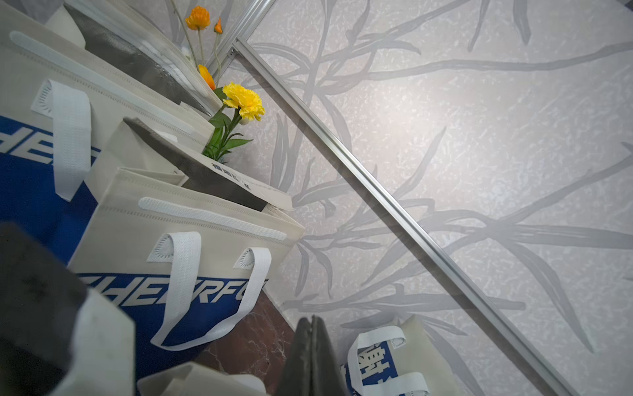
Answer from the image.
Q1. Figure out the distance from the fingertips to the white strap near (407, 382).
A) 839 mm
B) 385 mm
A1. B

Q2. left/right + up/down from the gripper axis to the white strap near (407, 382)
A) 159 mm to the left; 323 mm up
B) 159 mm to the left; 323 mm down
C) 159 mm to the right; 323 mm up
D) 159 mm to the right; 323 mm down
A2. D

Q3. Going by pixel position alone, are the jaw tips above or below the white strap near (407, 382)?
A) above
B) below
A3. A

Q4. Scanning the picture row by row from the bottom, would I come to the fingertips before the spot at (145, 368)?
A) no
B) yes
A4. A

